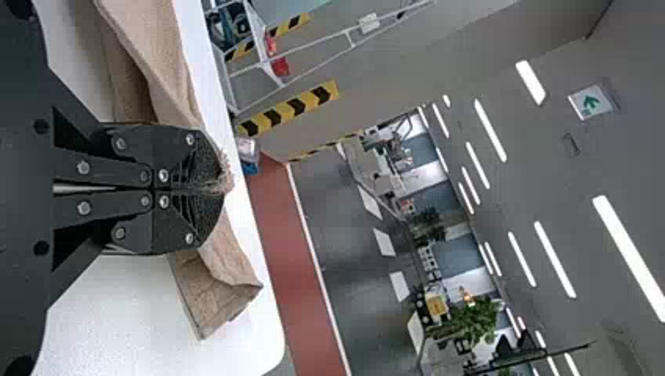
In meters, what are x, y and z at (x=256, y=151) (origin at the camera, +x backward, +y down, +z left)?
(-2.291, -0.238, 0.546)

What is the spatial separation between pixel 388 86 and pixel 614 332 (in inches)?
178.43

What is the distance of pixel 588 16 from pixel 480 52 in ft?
2.539

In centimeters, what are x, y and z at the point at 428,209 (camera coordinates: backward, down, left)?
(-1372.1, 91.3, -367.6)

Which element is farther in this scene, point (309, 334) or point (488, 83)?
point (488, 83)

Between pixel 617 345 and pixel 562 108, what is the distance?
3.271 meters

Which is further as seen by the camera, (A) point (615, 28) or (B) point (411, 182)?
(B) point (411, 182)

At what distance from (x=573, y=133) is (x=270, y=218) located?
312.7 cm

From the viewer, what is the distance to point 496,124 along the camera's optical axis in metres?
5.842

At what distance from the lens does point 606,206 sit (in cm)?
328.2

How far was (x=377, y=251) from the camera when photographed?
244.02 inches

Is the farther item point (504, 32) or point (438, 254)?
point (438, 254)

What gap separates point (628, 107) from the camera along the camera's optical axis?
8.215 feet

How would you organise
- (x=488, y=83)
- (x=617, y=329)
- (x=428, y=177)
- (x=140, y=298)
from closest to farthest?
1. (x=140, y=298)
2. (x=617, y=329)
3. (x=488, y=83)
4. (x=428, y=177)

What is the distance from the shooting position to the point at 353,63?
88.81 inches

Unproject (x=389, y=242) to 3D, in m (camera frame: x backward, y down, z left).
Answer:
(-8.159, 1.331, -1.246)

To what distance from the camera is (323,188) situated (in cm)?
430.5

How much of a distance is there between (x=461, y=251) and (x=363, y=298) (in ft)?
34.345

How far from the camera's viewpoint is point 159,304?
0.280 metres

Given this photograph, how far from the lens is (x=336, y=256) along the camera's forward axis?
12.088 feet

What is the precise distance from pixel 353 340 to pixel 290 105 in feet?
7.297

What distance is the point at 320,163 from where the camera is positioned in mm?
4682

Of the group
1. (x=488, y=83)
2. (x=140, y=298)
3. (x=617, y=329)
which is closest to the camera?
(x=140, y=298)
